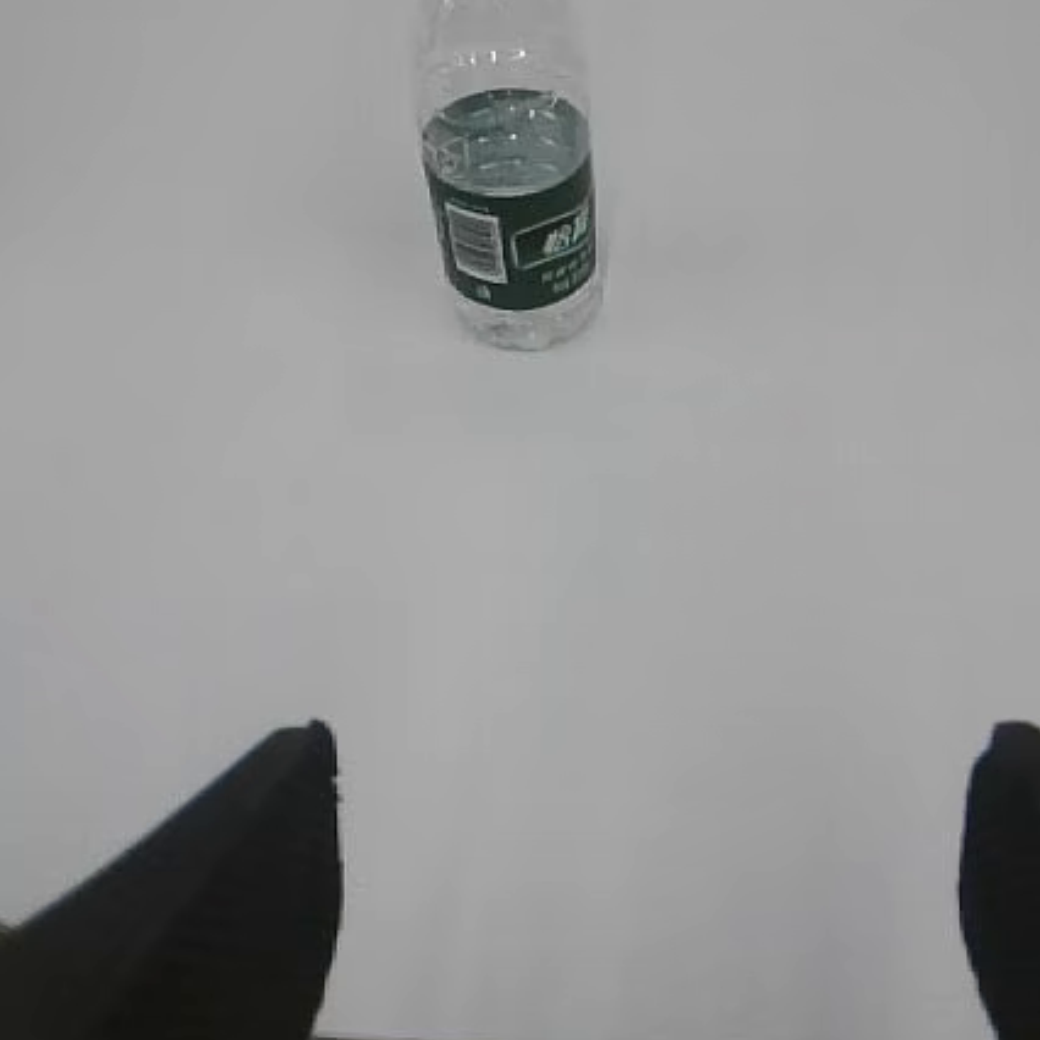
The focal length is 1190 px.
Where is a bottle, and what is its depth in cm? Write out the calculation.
Pixel: (509, 167)
Edge pixels: (423, 167), (591, 152)
Apparent size = sqrt((591 - 423)^2 + (167 - 152)^2) = 169 px
Actual size: about 5.8 cm
Distance = focal length * actual size / apparent size = 1190 * 5.8 / 169 = 40.8 cm
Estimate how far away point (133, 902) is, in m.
0.082
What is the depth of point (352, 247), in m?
0.504
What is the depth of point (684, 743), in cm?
36.9
